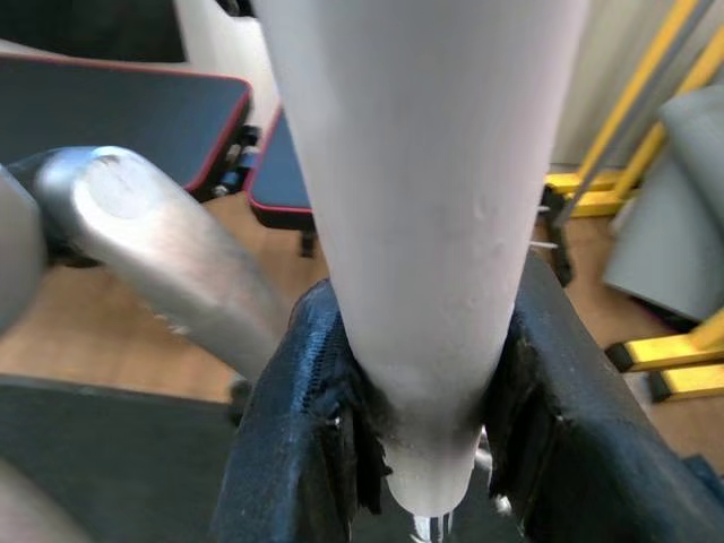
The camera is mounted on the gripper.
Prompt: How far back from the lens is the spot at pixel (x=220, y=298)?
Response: Seen from the camera, the spot at pixel (x=220, y=298) lies at a depth of 13.6 inches.

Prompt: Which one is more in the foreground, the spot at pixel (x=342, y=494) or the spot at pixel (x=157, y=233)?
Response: Depth-wise, of the spot at pixel (x=342, y=494) and the spot at pixel (x=157, y=233), the nearer is the spot at pixel (x=342, y=494).

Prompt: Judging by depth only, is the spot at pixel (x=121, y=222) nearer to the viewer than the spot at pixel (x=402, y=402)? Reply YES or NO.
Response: NO

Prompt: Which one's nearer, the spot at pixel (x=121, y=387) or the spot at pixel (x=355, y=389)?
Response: Of the spot at pixel (x=121, y=387) and the spot at pixel (x=355, y=389), the shallower in depth is the spot at pixel (x=355, y=389).

